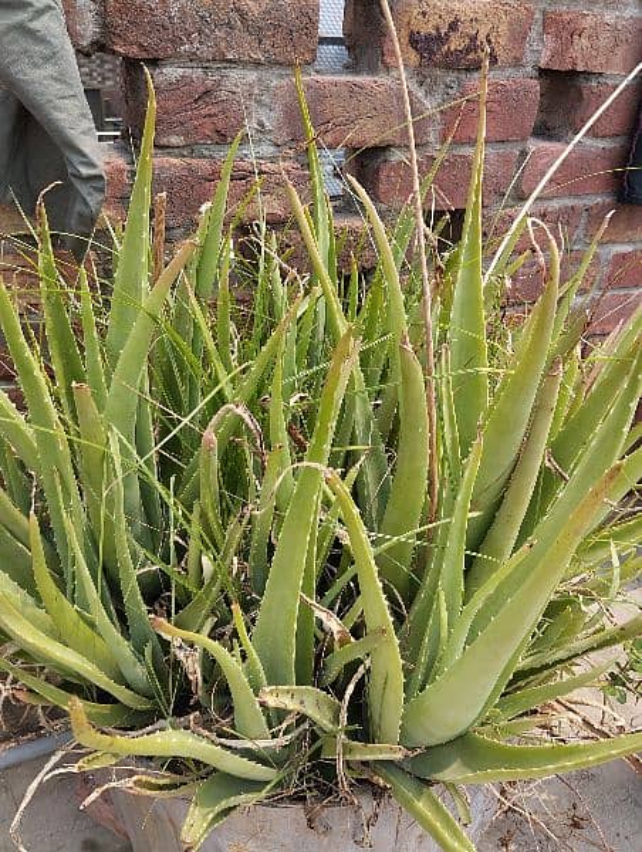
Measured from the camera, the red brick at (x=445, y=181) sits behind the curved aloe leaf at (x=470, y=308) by 2.2 ft.
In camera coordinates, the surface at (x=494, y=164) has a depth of 6.5 ft.
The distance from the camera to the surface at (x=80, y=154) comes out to 5.1 ft.
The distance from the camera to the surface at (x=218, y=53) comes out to 5.5 ft.
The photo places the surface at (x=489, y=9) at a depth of 6.0 ft.
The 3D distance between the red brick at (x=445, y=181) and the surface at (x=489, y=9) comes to 0.8 ft.
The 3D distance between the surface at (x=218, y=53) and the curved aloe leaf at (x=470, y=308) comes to 2.1 ft.
